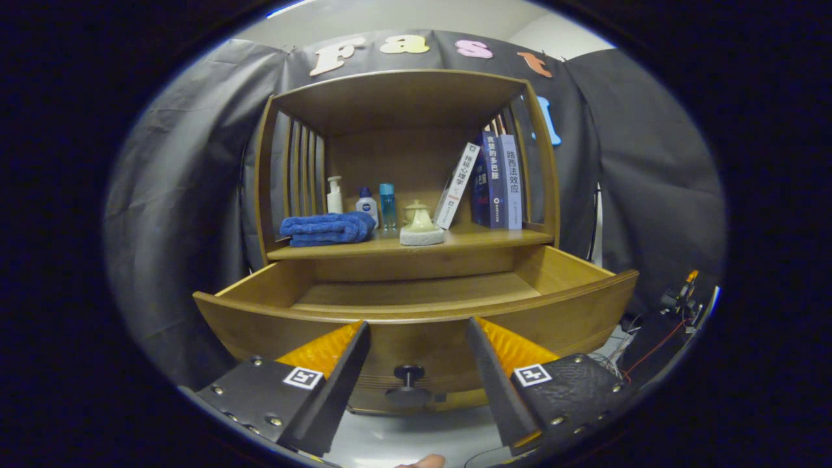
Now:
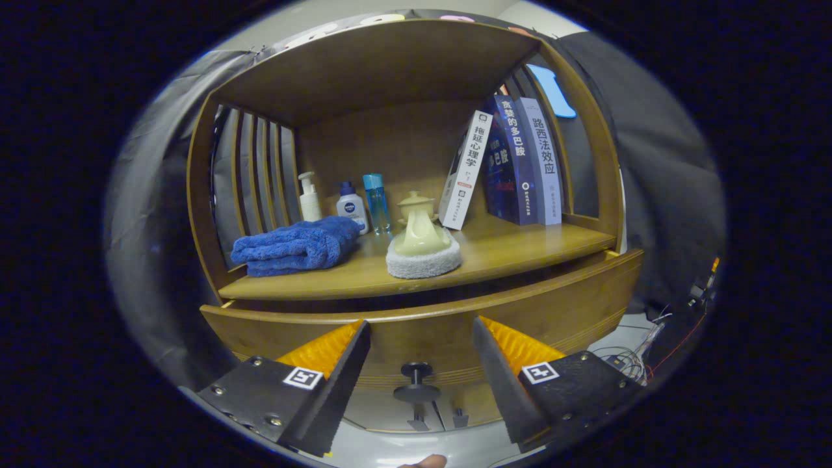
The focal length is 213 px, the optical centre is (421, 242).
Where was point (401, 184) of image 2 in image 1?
[407, 193]
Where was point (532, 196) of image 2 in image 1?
[501, 208]
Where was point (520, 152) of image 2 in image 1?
[495, 176]
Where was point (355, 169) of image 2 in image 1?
[372, 178]
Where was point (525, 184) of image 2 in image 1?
[496, 199]
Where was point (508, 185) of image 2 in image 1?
[485, 199]
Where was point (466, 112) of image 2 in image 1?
[462, 140]
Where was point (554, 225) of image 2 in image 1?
[515, 230]
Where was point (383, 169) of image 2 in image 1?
[394, 180]
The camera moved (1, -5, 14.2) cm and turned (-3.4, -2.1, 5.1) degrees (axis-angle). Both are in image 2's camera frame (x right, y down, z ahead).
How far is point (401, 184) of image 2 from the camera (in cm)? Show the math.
Match in image 1: (407, 193)
Lens distortion: too large to triangulate
Depth by eye: about 50.1 cm
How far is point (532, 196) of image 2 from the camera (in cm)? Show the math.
Match in image 1: (501, 208)
Lens distortion: too large to triangulate
Depth by eye: about 30.3 cm
